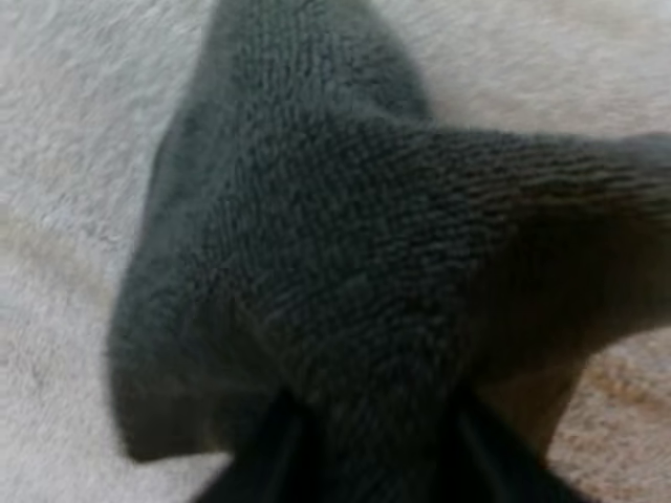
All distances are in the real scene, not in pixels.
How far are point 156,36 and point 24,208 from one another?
0.326 ft

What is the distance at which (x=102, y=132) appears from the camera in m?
0.29

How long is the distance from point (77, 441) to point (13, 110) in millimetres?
155

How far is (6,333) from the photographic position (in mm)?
291

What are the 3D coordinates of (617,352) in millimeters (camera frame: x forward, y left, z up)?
(265, -113, -38)

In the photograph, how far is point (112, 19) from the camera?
297 mm

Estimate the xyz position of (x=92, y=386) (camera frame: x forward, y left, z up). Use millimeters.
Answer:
(286, 111, -55)

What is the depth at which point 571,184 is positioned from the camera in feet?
0.46

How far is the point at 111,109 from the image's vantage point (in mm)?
294

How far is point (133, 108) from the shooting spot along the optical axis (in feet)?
0.96

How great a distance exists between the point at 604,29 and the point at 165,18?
0.636ft

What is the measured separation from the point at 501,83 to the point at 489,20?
0.03 m

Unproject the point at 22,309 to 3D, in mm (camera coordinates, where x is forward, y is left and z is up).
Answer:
(291, 145, -22)

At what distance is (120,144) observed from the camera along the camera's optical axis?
29.3 centimetres

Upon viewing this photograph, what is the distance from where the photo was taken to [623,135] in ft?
0.89

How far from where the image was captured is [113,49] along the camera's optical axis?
0.30m

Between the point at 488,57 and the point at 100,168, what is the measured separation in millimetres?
180

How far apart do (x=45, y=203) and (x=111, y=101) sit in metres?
0.06
